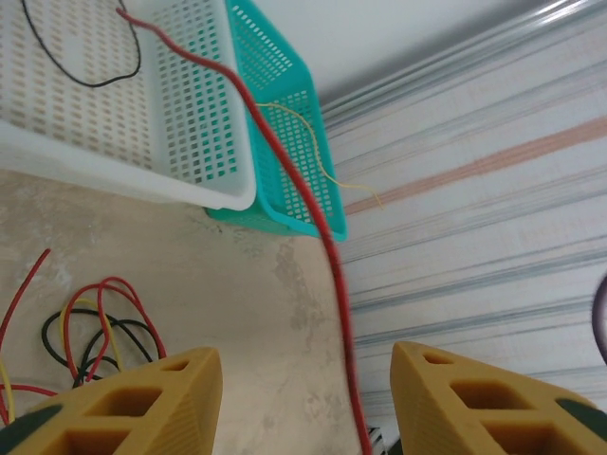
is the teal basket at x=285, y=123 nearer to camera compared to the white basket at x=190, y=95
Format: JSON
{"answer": false}

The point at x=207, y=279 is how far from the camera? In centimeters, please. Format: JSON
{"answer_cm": 44.4}

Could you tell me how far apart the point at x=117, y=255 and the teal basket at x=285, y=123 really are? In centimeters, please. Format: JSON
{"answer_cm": 43.4}

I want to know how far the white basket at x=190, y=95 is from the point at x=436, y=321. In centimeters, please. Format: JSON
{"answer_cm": 62.8}

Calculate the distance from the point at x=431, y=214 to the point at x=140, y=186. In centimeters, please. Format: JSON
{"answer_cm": 66.4}

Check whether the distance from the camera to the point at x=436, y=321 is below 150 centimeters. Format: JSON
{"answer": true}

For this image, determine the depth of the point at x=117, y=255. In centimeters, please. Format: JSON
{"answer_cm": 34.4}

